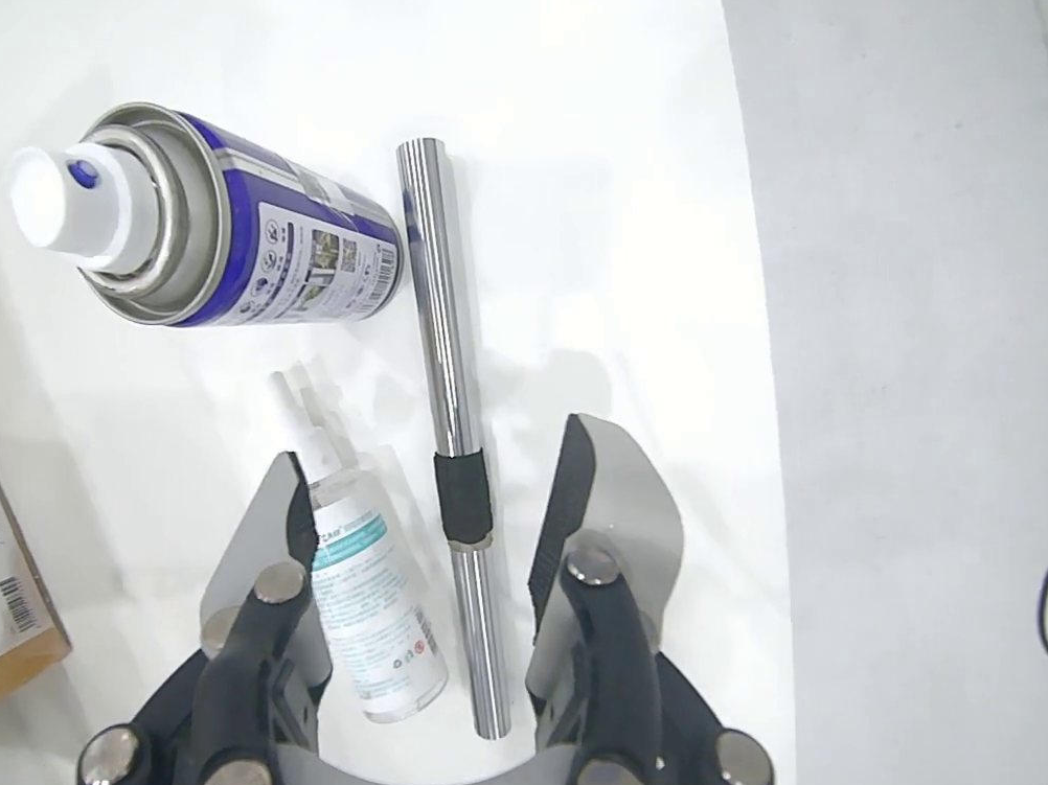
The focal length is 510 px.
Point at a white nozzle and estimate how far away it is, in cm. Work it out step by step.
Position in the image: (83, 208)
Endpoints: (13, 209), (158, 209)
Span in the image = 158 - 13 = 145 px
Actual span ≈ 2.4 cm
Distance from the camera = focal length · actual span / span in the image = 510 · 2.4 / 145 = 8.4 cm
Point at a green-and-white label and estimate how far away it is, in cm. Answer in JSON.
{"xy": [373, 600], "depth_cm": 18.6}
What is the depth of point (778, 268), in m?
0.148
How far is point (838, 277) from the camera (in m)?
0.143
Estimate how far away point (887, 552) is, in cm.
15.8
